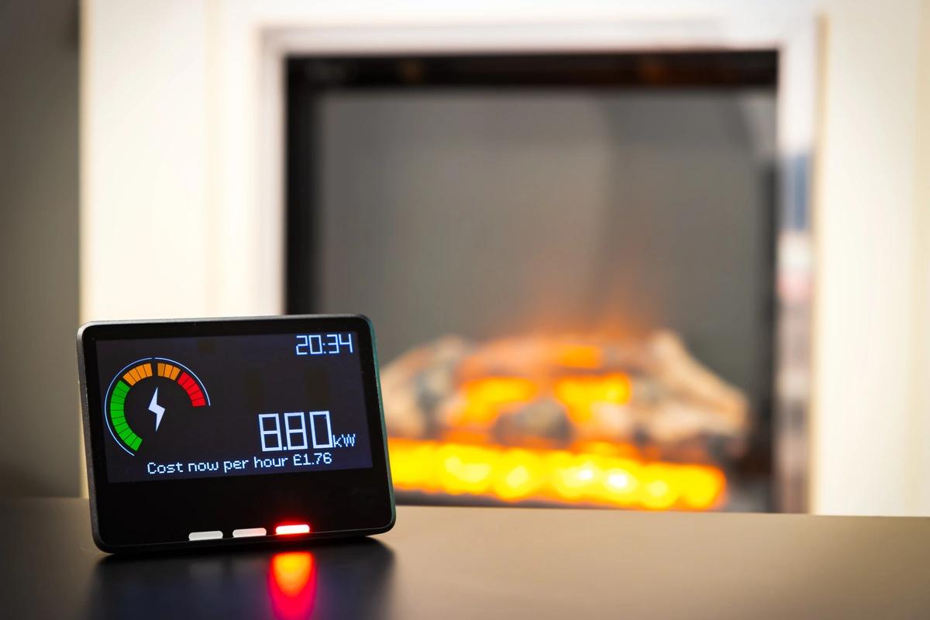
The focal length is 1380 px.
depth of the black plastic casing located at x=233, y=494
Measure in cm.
Roughly 65 cm
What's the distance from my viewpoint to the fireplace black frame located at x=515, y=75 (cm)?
Roughly 124 cm
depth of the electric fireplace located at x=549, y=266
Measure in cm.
Roughly 125 cm
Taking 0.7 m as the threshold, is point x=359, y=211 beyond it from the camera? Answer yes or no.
Yes
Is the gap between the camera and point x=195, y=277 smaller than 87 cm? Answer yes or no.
No
